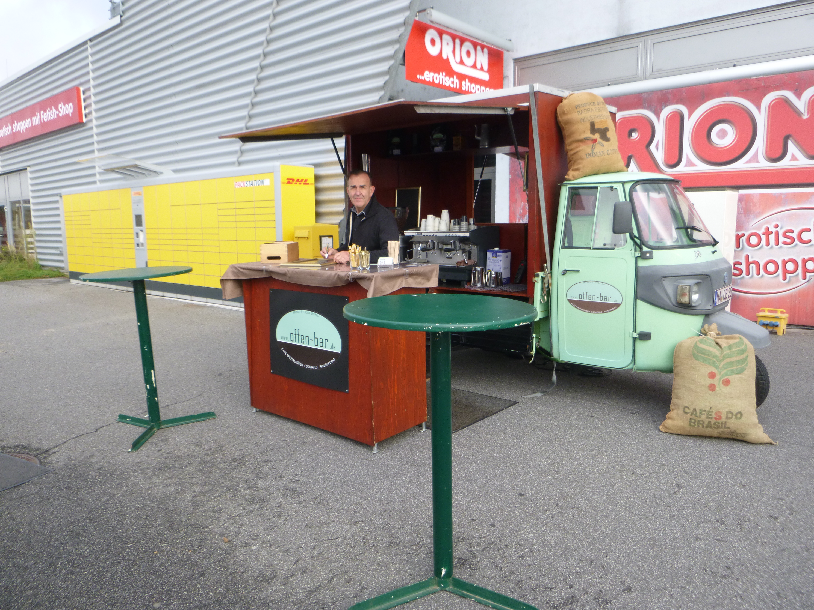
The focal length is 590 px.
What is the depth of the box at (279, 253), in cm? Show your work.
Endpoints: (260, 253), (298, 251)
Actual size ≈ 30.5 cm
Size in pixels = √((298 − 260)² + (253 − 251)²) = 38 px
Distance from the camera = focal length × actual size ÷ size in pixels = 590 × 30.5 ÷ 38 = 473.6 cm
